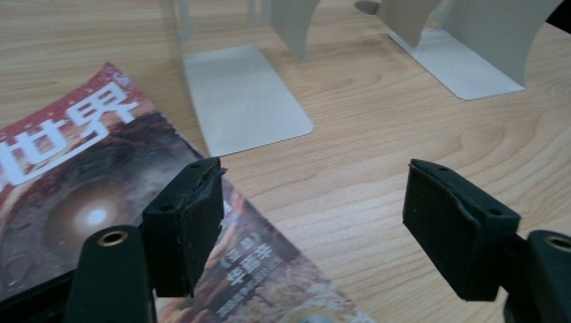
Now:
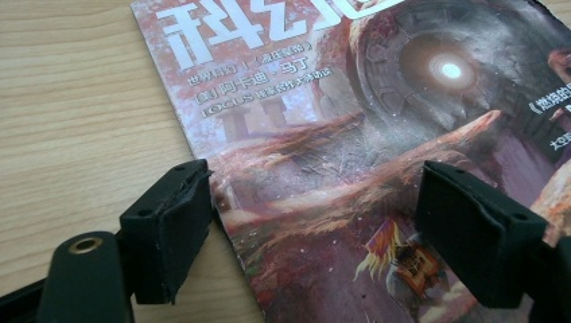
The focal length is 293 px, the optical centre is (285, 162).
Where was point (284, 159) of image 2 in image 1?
out of view
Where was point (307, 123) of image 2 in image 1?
out of view
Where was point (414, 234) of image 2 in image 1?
out of view
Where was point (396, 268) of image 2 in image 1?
out of view
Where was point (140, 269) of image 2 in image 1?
on the gripper
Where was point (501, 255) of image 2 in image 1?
on the gripper
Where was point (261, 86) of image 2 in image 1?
out of view
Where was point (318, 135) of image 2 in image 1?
out of view
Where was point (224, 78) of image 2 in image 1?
out of view
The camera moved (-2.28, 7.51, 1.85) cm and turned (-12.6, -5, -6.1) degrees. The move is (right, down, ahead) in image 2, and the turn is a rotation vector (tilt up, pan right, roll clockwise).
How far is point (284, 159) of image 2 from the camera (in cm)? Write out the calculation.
Same point in image 1: out of view, so can't triangulate
Depth ≈ 10.0 cm
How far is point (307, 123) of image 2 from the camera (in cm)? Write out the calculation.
Same point in image 1: out of view, so can't triangulate
Depth ≈ 10.7 cm
